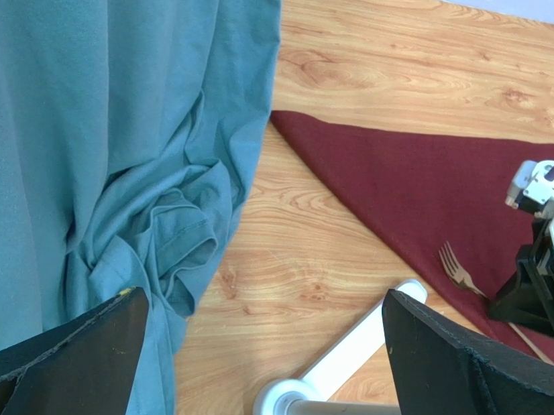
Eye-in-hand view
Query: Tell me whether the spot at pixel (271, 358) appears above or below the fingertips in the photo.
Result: Below
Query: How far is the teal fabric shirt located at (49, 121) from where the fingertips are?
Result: Approximately 6.4 in
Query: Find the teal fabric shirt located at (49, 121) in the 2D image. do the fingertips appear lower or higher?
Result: Lower
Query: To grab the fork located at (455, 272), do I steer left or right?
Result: Right
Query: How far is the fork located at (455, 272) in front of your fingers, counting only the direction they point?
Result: Approximately 8.4 in
